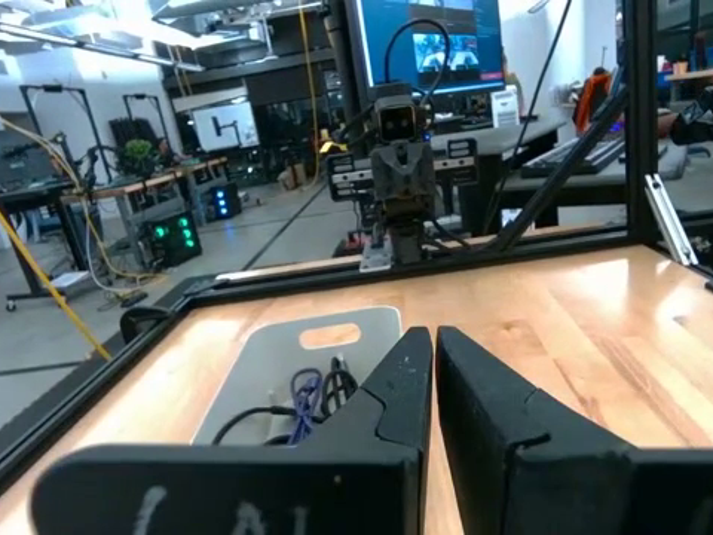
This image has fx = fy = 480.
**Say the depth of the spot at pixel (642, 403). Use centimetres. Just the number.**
36.4

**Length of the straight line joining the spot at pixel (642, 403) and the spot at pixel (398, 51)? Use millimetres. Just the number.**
877

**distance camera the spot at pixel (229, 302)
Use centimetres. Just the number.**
79.2

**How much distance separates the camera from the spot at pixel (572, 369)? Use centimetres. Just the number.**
43.0

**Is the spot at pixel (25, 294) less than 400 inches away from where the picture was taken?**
yes

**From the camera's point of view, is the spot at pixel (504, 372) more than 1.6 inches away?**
yes

